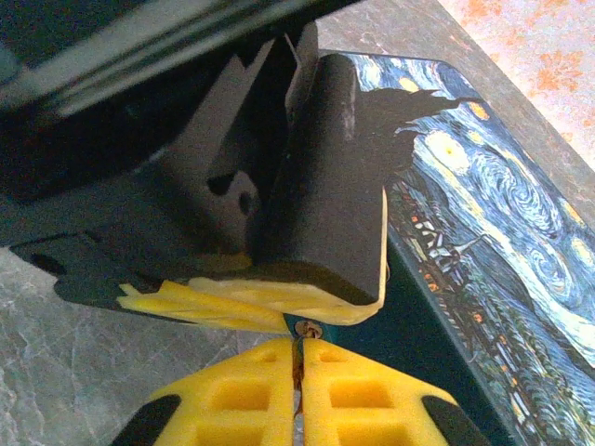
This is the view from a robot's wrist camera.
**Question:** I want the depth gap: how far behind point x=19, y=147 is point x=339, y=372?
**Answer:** 33 mm

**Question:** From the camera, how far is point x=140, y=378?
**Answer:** 133 mm

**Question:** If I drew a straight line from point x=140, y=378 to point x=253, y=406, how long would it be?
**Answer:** 82 mm

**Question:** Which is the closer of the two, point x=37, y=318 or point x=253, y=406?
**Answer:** point x=253, y=406

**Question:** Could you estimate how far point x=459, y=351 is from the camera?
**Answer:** 101 mm

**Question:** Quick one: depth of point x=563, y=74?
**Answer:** 442 mm

